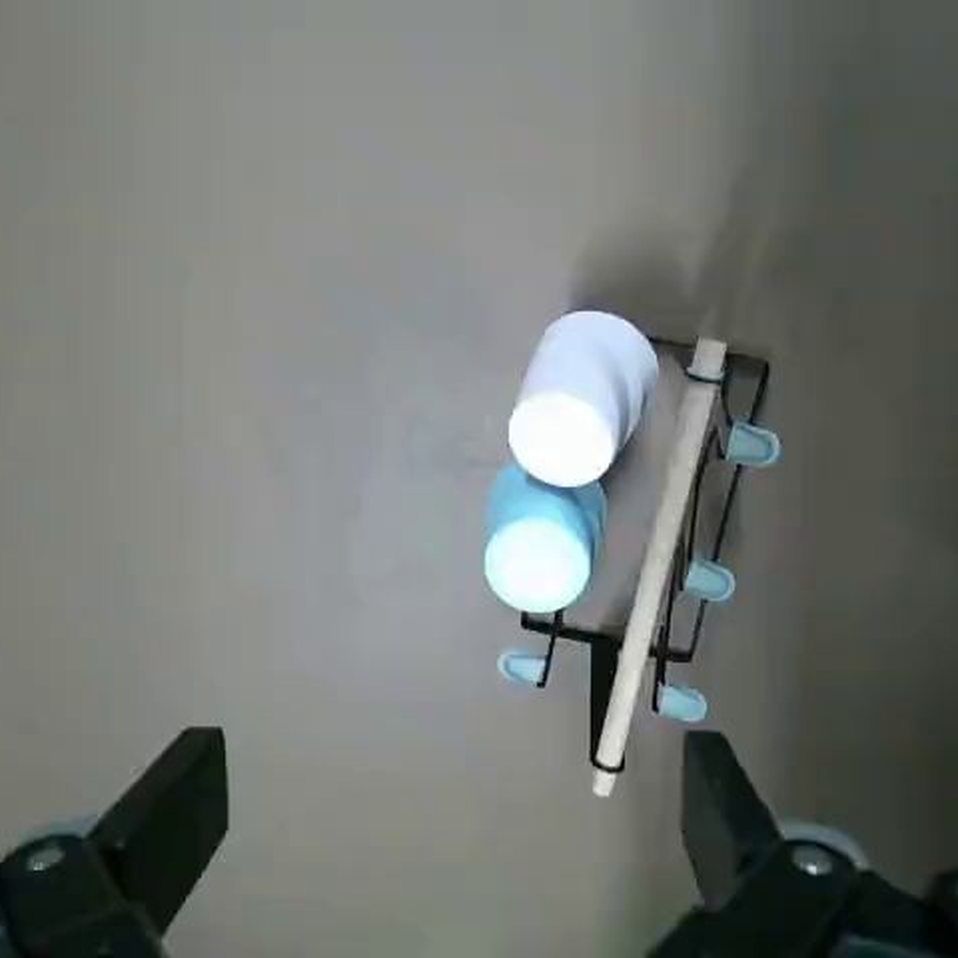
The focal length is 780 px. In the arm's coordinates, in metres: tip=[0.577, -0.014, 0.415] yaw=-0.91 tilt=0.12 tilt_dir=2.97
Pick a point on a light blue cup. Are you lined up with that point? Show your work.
Light blue cup: pixel (543, 527)
Going straight down, the gripper lands at: (537, 480)
Offset right in the image ≈ 0.005 m
Offset up in the image ≈ -0.021 m
Image right, in the arm's axes = (cos(yaw), sin(yaw)) = (cos(-0.91), sin(-0.91)) = (0.614, -0.790)
Image up, in the arm's axes = (-sin(yaw), cos(yaw)) = (0.790, 0.614)
Move = offset right × image right + offset up × image up = 0.005 × (0.614, -0.790) + (-0.021) × (0.790, 0.614) = (-0.014, -0.017) m
Target = tip + move = (0.577, -0.014) + (-0.014, -0.017) = (0.563, -0.031) m
Distance to move = √((-0.014)² + (-0.017)²) = 0.022 m
Lined up (within 0.02 m)? 0.022 ≥ 0.02, so no
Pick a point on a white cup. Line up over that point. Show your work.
White cup: pixel (591, 370)
Going straight down, the gripper lands at: (537, 480)
Offset right in the image ≈ 0.028 m
Offset up in the image ≈ 0.059 m
Image right, in the arm's axes = (cos(yaw), sin(yaw)) = (cos(-0.91), sin(-0.91)) = (0.614, -0.790)
Image up, in the arm's axes = (-sin(yaw), cos(yaw)) = (0.790, 0.614)
Move = offset right × image right + offset up × image up = 0.028 × (0.614, -0.790) + 0.059 × (0.790, 0.614) = (0.064, 0.014) m
Target = tip + move = (0.577, -0.014) + (0.064, 0.014) = (0.641, 0.000) m
Distance to move = √(0.064² + 0.014²) = 0.066 m
Already lined up (within 0.02 m)? 0.066 ≥ 0.02, so no
